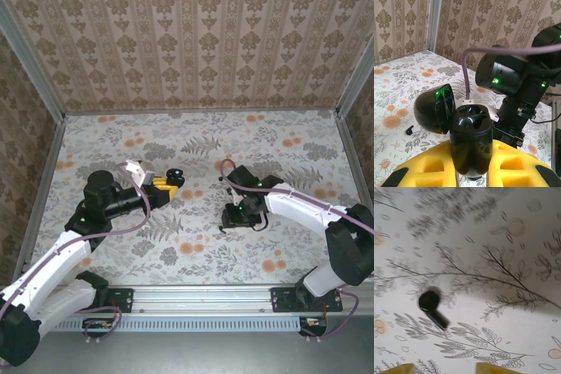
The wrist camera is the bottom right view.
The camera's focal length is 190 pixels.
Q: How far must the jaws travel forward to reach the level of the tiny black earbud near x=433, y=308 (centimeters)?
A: about 5.0 centimeters
